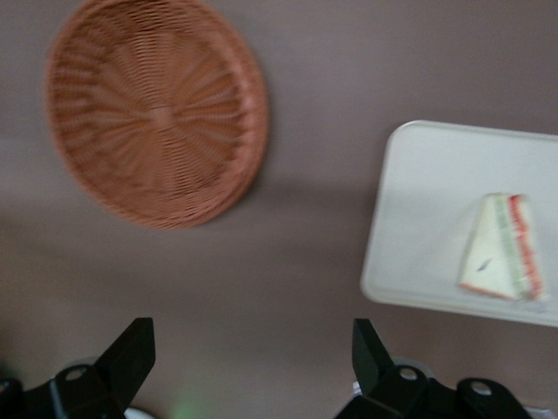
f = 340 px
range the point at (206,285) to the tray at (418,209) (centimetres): 34.5
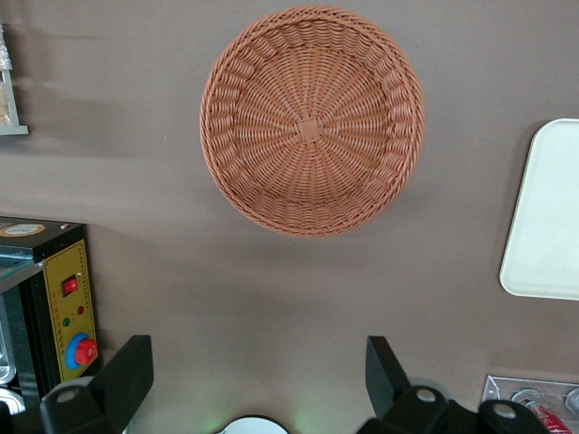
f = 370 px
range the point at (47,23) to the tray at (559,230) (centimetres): 80.4
